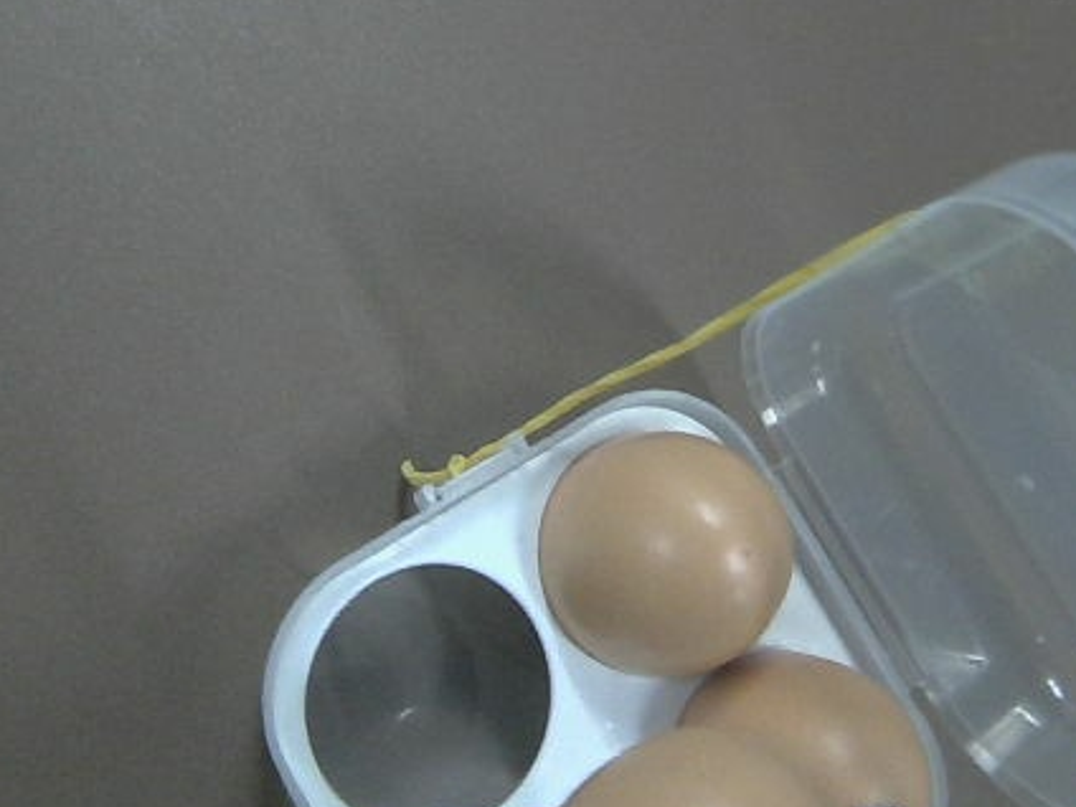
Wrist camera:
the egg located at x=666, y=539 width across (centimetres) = 4.4
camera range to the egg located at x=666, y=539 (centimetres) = 19.2
